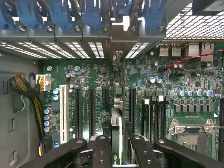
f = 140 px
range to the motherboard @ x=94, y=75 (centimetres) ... 21
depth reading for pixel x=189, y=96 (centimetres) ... 21
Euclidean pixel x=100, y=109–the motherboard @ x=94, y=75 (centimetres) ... 5
